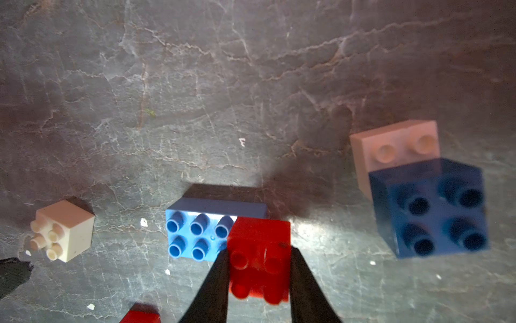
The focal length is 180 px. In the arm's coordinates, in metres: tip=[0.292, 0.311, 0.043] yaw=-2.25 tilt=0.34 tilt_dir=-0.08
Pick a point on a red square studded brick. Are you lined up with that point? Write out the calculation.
Red square studded brick: at (259, 235)
Spot straight below the gripper: (255, 261)
Gap right in the picture ≈ 0.001 m
Gap up in the picture ≈ 0.014 m
Picture right, in the arm's axes = (cos(yaw), sin(yaw)) = (cos(-2.25), sin(-2.25)) = (-0.628, -0.778)
Picture up, in the arm's axes = (-sin(yaw), cos(yaw)) = (0.778, -0.628)
Move = gap right · picture right + gap up · picture up = 0.001 · (-0.628, -0.778) + 0.014 · (0.778, -0.628) = (0.010, -0.010) m
New position = tip + move = (0.292, 0.311) + (0.010, -0.010) = (0.302, 0.301) m
Distance to move = √(0.010² + (-0.010)²) = 0.014 m
Lined up (within 0.02 m)? 0.014 < 0.02, so yes
